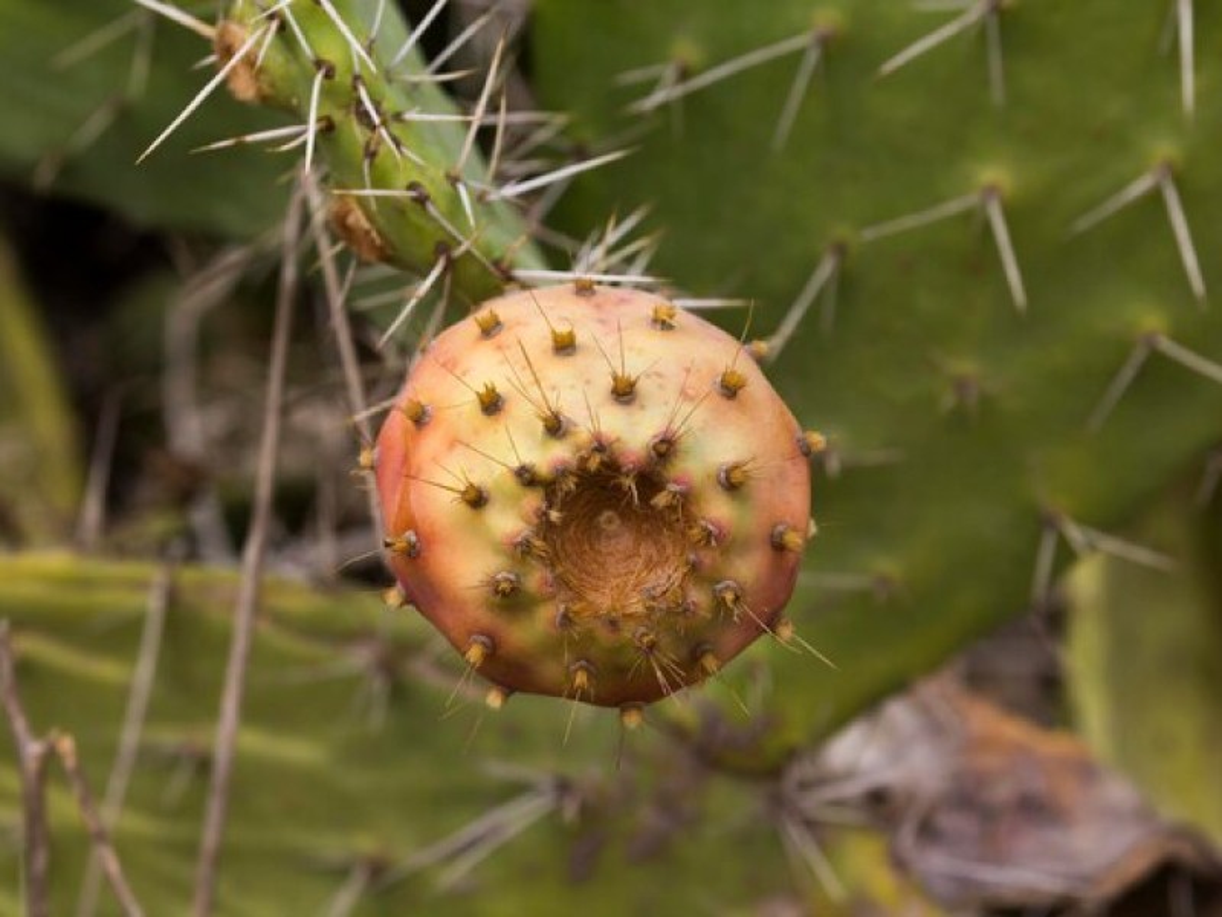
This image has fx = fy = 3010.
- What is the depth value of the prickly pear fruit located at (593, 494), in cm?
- 34.9cm
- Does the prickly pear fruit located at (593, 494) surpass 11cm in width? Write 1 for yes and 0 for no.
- 0
